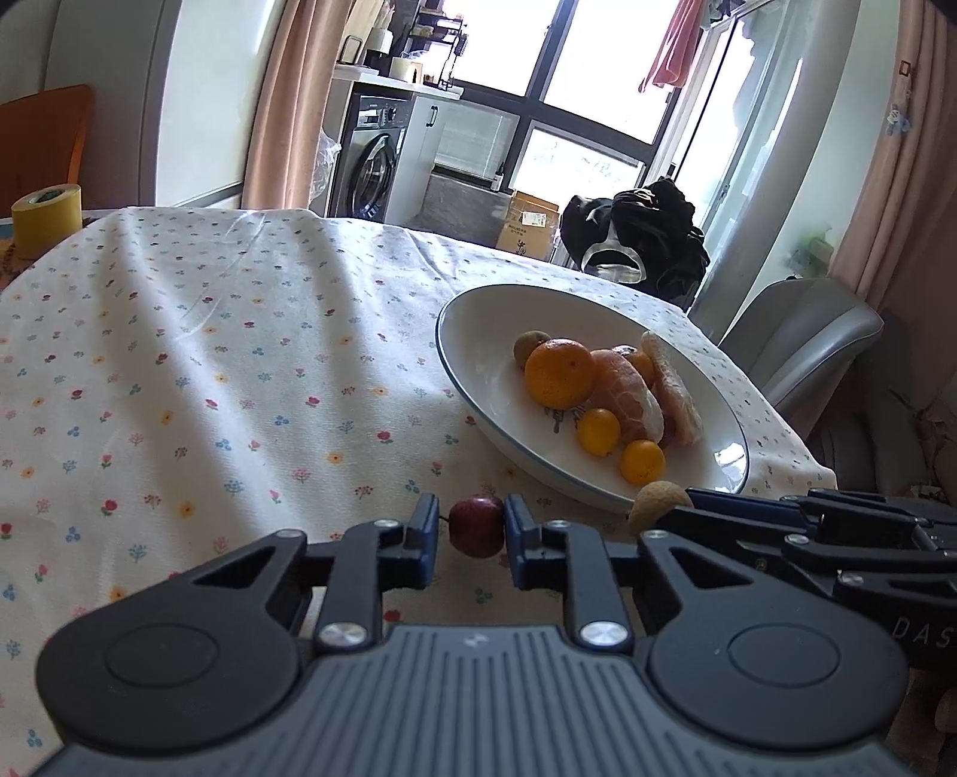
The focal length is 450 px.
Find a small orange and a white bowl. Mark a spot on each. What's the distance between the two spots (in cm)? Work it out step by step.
Small orange: pixel (560, 368), depth ≈ 25.2 cm
White bowl: pixel (477, 330), depth ≈ 27.8 cm
Gap in the image plane ≈ 5.4 cm
Depth gap = 27.8 - 25.2 = 2.6 cm
Straight-line distance = √(gap in the image plane² + depth gap²) = √(5.4² + 2.6²) = 6.0 cm
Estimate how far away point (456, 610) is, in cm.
15.9
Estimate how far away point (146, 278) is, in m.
0.244
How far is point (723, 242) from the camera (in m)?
1.174
